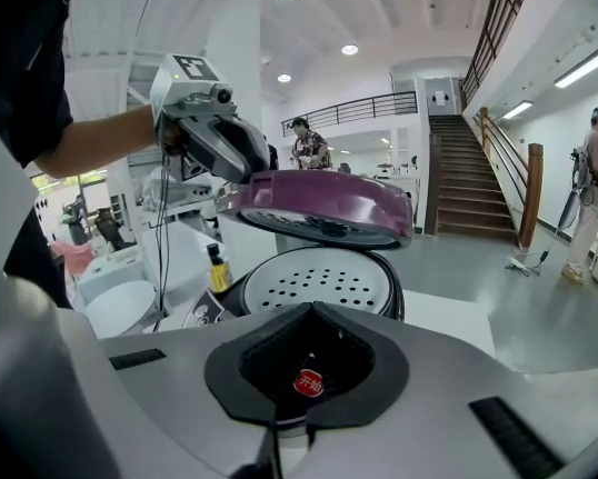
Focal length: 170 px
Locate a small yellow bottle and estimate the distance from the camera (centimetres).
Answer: (217, 269), 43.4 cm
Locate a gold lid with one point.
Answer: Can't see any gold lid.
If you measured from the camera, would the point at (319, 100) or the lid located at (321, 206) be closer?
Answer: The lid located at (321, 206).
